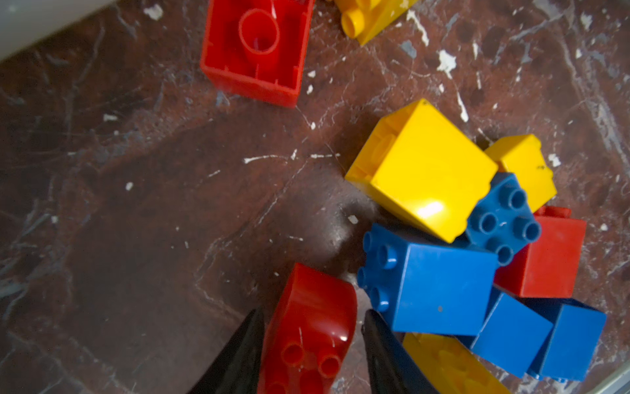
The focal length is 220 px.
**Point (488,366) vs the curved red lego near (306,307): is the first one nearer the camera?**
No.

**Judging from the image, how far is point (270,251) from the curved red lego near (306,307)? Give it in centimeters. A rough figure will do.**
3 centimeters.

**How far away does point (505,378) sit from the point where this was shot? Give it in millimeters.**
133 millimeters.

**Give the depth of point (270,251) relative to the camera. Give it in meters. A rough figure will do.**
0.10 meters.

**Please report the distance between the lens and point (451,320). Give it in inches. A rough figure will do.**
3 inches.

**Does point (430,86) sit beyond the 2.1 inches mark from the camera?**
Yes.

